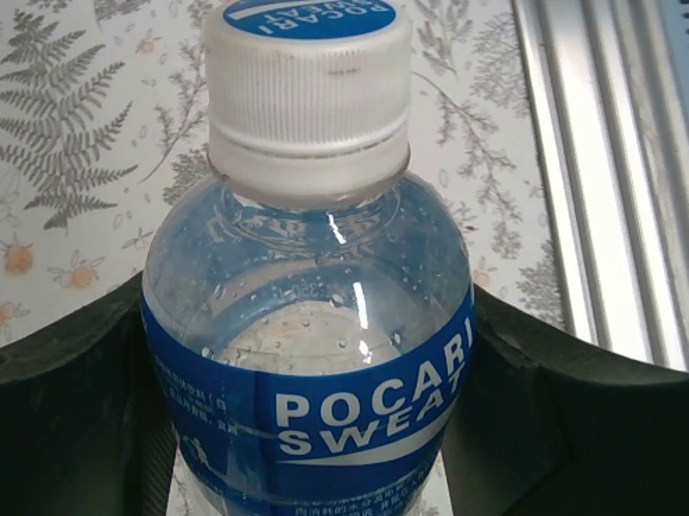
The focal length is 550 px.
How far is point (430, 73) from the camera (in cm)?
35.0
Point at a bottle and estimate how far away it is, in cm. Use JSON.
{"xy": [308, 307], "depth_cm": 7.9}
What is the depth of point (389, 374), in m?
0.077
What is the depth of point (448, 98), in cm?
34.6
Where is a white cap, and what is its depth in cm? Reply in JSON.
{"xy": [308, 66], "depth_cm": 6.7}
